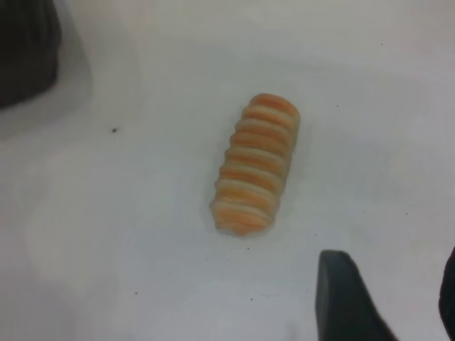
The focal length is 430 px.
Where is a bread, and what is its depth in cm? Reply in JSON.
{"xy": [256, 163], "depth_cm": 39.8}
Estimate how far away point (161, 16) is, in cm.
51.4
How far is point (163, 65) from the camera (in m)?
0.49
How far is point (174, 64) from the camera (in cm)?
48.9
